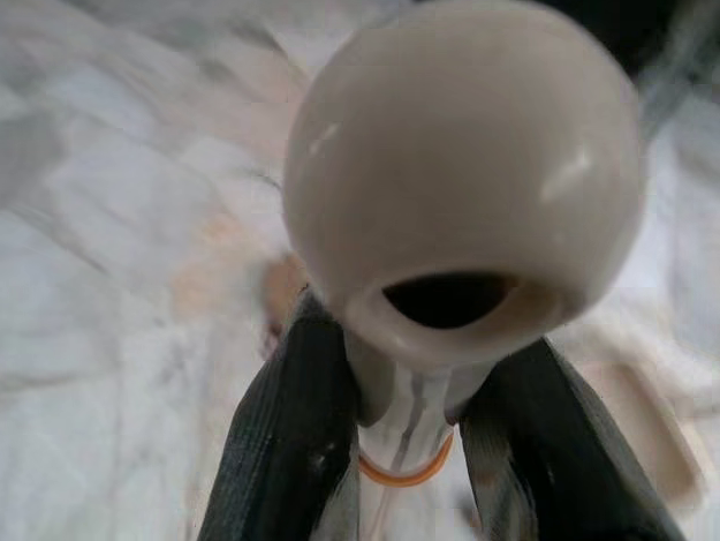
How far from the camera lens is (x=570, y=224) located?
0.07 metres

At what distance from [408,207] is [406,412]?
0.03m

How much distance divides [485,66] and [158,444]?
0.90m

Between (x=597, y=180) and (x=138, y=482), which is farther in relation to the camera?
(x=138, y=482)

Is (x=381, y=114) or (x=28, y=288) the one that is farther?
(x=28, y=288)

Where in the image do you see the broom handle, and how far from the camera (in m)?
(460, 189), 0.065 m

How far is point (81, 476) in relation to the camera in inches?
31.91

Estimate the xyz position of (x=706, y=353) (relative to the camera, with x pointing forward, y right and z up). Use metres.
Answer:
(0.871, 0.655, -0.157)

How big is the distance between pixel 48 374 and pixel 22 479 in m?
0.18

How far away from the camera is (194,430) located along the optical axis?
2.705ft

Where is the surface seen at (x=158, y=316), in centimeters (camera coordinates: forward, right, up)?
(91.0, -38.9, -8.9)

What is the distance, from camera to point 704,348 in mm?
874

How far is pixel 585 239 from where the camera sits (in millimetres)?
76

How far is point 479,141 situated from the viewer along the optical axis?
0.06 m

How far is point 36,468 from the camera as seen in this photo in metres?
0.82

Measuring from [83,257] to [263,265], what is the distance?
0.38 metres

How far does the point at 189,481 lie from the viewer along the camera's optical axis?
79.6cm
